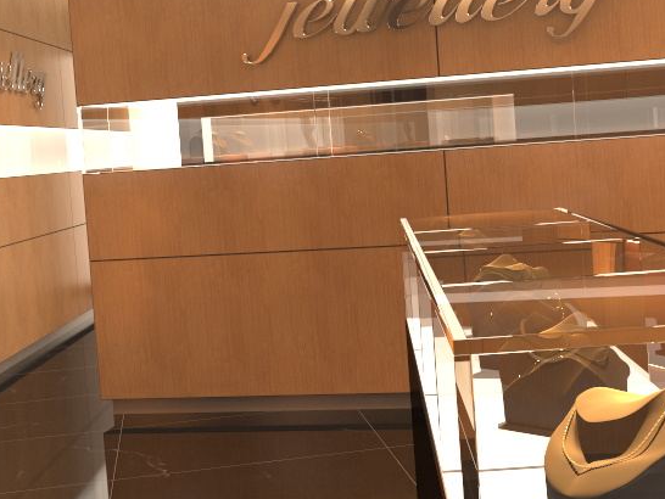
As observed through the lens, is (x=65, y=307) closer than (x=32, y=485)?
No

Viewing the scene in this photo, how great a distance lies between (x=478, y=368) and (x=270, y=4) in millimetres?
4789

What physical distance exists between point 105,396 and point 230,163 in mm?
1595

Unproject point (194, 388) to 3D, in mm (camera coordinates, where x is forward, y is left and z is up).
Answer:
(6378, 806, -812)

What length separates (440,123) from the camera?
19.4 ft

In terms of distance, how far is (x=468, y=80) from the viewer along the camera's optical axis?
585 centimetres

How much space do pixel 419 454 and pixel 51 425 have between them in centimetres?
361

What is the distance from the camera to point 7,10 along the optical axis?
28.2 feet

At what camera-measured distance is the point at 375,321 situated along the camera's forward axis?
20.0 feet

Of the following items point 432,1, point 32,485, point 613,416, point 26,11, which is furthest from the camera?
point 26,11

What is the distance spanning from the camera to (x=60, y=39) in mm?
10018

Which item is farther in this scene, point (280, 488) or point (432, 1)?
point (432, 1)

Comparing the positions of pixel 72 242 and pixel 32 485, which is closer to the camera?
pixel 32 485

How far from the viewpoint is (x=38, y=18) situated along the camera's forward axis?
369 inches

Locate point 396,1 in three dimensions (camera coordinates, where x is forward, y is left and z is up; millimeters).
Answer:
(5877, -352, 1363)

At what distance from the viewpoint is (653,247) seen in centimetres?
249

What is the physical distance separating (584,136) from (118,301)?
9.33ft

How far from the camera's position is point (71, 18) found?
6.30 metres

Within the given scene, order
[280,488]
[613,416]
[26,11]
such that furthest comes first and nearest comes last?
1. [26,11]
2. [280,488]
3. [613,416]

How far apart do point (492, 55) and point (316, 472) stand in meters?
2.40

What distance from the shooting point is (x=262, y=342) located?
6257mm

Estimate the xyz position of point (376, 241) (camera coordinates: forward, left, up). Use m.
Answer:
(6.05, -0.25, 0.05)

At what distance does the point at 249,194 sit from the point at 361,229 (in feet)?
2.23
